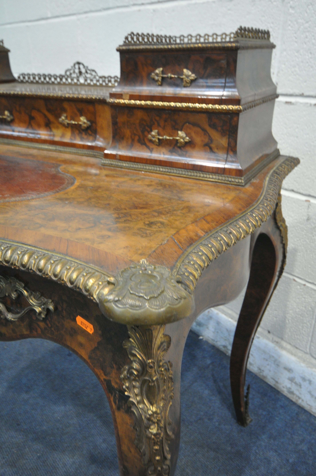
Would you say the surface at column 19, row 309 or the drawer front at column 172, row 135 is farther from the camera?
That's the drawer front at column 172, row 135.
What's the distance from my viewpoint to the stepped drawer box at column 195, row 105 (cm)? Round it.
I'd estimate 112 cm.
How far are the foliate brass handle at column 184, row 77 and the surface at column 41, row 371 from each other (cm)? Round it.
Estimated: 111 cm.
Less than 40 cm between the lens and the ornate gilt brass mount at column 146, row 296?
No.
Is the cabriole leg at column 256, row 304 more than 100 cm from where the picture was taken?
Yes.
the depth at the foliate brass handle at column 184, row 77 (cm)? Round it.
Estimated at 113 cm.
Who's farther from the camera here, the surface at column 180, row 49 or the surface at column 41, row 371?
The surface at column 41, row 371 lies farther out.
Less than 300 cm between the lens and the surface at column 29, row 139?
Yes.
